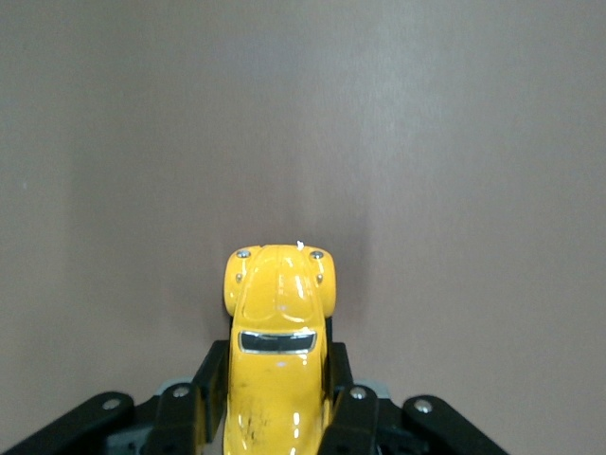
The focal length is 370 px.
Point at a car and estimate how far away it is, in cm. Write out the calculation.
Position in the image: (277, 341)
Opposite edges: (229, 348), (327, 348)
Span in the image = 327 − 229 = 98 px
Physical span ≈ 3.7 cm
Depth = focal length × physical span ÷ span in the image = 370 × 3.7 ÷ 98 = 14.0 cm
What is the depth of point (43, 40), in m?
0.17
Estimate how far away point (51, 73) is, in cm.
17.3
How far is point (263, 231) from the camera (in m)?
0.17
